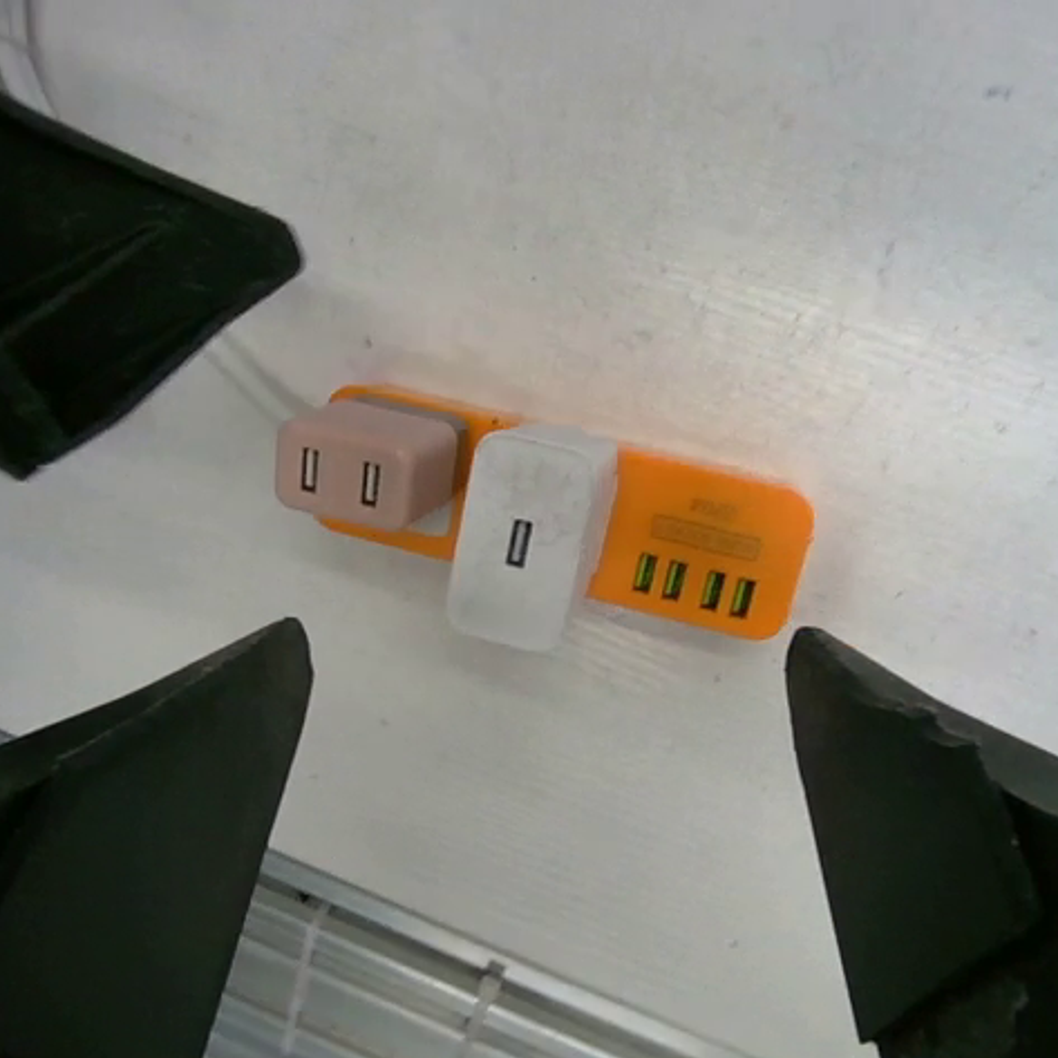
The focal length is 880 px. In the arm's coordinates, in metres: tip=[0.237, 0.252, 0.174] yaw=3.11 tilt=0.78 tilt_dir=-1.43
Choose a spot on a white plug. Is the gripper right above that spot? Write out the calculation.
White plug: pixel (544, 479)
Going straight down, the gripper lands at: (630, 554)
Offset right in the image: about -0.016 m
Offset up in the image: about 0.026 m
Image right, in the arm's axes = (cos(yaw), sin(yaw)) = (cos(3.11), sin(3.11)) = (-1.000, 0.032)
Image up, in the arm's axes = (-sin(yaw), cos(yaw)) = (-0.032, -1.000)
Move = offset right * image right + offset up * image up = -0.016 * (-1.000, 0.032) + 0.026 * (-0.032, -1.000) = (0.015, -0.027) m
Goal = tip + move = (0.237, 0.252) + (0.015, -0.027) = (0.252, 0.225) m
Distance to move = sqrt(0.015^2 + (-0.027)^2) = 0.031 m
Lined up (within 0.02 m)? 0.031 >= 0.02, so no
